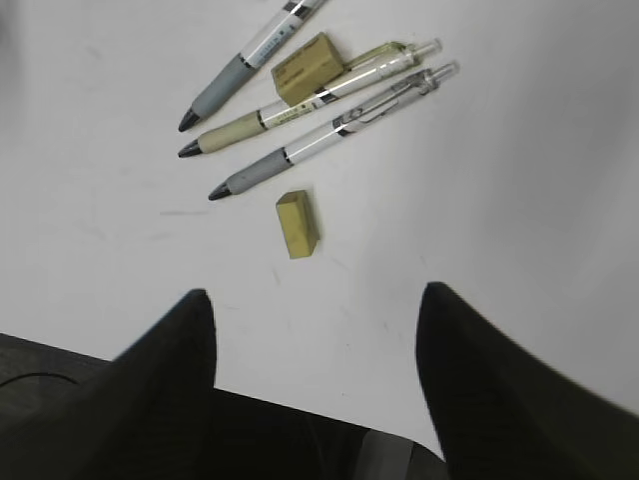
the pens @ [300, 151]/the surface at [113, 275] farther from lens = The surface at [113, 275].
the eraser @ [298, 225] z distance from camera = 25.6 cm.
